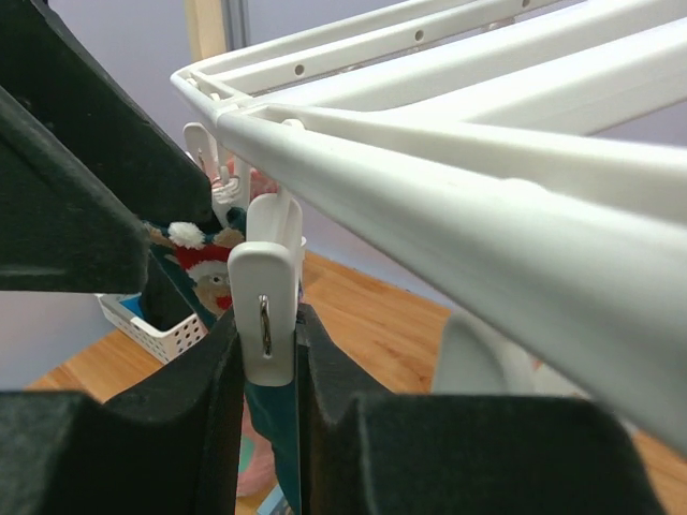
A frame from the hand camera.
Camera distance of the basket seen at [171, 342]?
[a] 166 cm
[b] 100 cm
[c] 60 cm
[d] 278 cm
c
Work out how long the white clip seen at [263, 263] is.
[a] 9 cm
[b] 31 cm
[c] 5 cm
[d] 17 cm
c
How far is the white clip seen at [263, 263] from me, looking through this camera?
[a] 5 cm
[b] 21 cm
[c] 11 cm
c
